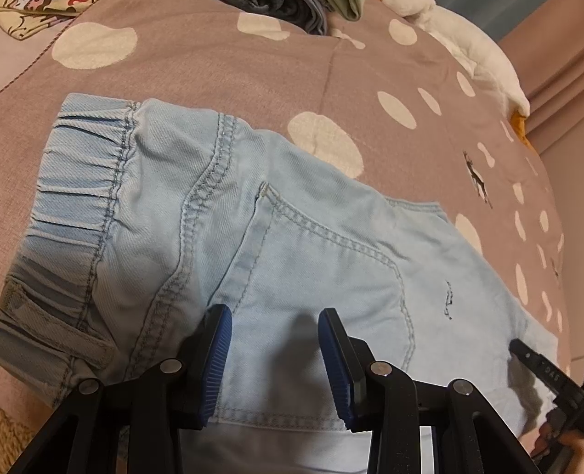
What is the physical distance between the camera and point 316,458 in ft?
0.318

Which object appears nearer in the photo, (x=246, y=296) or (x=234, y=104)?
(x=246, y=296)

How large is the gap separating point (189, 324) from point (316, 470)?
0.283 feet

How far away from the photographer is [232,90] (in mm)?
182

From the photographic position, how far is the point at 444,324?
181 millimetres

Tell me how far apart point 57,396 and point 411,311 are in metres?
0.182

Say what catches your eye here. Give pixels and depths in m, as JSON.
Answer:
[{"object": "mauve blanket", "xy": [192, 57], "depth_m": 0.179}, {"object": "elastic waistband", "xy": [82, 185], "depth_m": 0.076}]

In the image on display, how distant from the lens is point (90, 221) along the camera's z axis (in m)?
0.077

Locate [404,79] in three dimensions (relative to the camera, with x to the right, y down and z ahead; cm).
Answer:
(20.3, -27.9, 42.0)

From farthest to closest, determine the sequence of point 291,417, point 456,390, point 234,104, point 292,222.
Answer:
point 234,104
point 292,222
point 291,417
point 456,390

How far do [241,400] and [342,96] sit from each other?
0.272 meters

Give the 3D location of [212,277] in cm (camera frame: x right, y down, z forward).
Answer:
(-3.2, 1.6, 11.1)

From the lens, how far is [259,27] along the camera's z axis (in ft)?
0.827

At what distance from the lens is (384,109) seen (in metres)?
0.301

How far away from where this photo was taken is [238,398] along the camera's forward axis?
97mm

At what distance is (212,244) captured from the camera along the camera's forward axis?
0.366 ft

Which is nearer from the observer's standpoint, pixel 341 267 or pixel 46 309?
pixel 46 309

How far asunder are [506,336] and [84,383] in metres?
0.366
